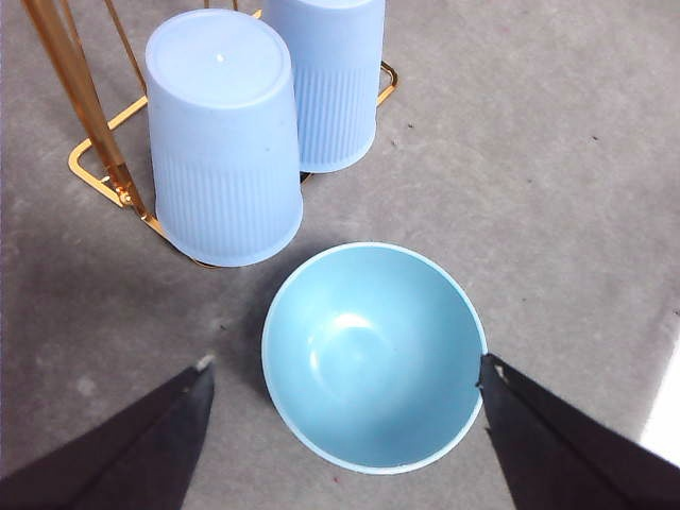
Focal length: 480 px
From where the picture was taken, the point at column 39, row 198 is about 0.317 m away.
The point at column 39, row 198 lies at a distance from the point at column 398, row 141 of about 0.258 m.
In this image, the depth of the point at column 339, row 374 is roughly 0.296 m.
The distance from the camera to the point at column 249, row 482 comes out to 0.271 m.
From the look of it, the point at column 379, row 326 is 0.308 m from the camera.
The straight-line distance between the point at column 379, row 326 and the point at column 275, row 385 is 0.088 m.
